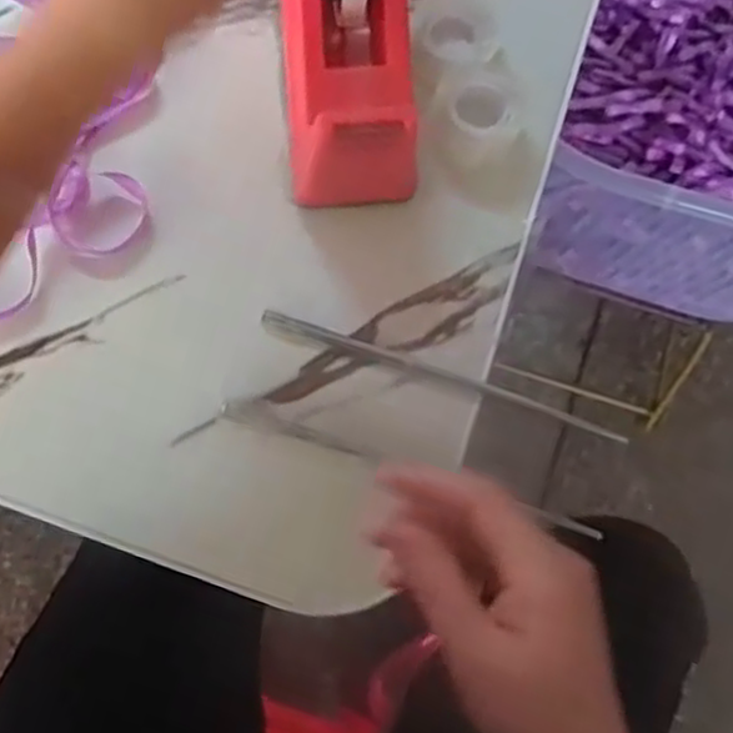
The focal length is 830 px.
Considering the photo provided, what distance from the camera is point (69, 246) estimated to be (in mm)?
402

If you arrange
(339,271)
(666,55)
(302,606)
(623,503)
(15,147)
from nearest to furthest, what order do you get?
(15,147)
(302,606)
(339,271)
(666,55)
(623,503)

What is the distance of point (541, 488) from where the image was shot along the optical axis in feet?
3.939

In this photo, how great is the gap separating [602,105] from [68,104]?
693 mm

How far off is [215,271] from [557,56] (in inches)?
8.55

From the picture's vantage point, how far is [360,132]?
1.204 ft

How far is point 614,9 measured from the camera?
0.889m

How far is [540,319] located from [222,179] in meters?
0.878

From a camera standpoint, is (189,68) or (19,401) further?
(189,68)

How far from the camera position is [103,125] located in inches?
16.49

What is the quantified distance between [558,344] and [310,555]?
909 mm

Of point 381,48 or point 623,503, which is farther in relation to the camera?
point 623,503

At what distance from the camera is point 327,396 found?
0.406 meters

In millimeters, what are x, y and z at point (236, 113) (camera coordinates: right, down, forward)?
(-70, -136, 434)

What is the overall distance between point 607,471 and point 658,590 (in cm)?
56.9

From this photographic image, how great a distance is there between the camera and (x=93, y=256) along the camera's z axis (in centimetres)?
40.5

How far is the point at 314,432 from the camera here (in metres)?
0.399

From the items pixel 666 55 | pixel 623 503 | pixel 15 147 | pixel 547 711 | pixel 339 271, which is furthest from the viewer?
pixel 623 503

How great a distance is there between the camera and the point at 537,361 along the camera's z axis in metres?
1.236

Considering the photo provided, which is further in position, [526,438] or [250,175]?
[526,438]

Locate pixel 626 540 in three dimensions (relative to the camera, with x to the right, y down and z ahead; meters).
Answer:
(0.186, 0.126, 0.643)

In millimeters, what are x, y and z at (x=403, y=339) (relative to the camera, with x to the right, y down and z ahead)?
(17, -14, 418)

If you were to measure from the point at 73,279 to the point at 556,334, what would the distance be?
93.3 centimetres
